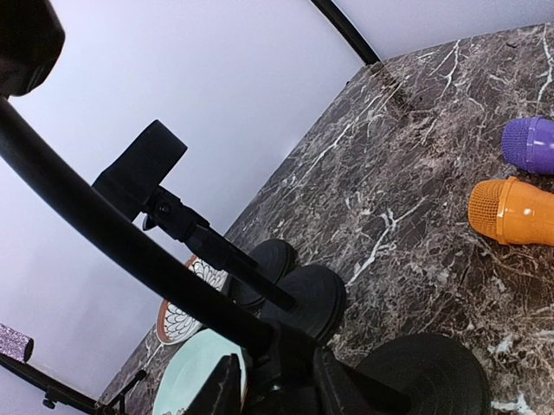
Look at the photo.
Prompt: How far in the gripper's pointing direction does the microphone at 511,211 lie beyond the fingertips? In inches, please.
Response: 3.0 inches

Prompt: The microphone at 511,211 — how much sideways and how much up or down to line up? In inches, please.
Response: Right 6.1 inches, up 1.0 inches

